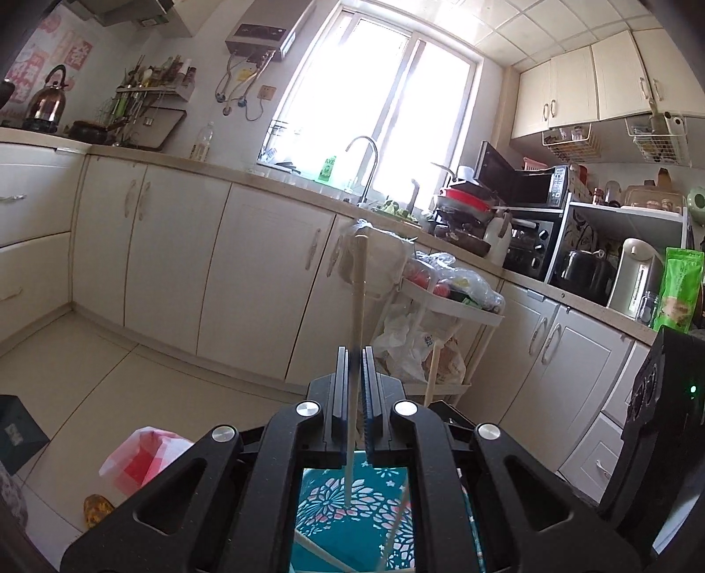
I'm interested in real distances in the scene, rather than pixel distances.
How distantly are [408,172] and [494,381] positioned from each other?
47.51 inches

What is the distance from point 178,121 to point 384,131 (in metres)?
1.189

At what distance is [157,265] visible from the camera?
807mm

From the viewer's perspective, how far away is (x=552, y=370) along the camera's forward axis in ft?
2.203

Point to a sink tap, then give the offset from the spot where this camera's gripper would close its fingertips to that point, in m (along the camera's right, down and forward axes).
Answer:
[375,164], offset (0.122, -0.632, 1.097)

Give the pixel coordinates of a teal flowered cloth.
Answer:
(352,506)

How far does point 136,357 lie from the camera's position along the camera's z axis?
2.669ft

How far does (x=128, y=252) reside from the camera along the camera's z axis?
2.515ft

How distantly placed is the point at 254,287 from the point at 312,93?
3.909ft

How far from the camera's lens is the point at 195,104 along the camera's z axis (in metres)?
1.069

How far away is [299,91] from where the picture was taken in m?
1.262

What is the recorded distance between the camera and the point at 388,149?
1439 millimetres

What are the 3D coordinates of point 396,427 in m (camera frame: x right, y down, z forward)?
(0.014, 0.042, 0.072)

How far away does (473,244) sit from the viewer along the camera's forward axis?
3.324ft

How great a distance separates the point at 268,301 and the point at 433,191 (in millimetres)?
1144

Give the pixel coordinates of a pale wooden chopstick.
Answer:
(358, 290)

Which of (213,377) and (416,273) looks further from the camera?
(213,377)

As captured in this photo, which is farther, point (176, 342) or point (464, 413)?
point (464, 413)

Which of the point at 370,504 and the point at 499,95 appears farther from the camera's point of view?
the point at 499,95

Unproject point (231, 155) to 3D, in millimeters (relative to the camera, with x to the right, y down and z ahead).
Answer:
(-617, -682, 1197)
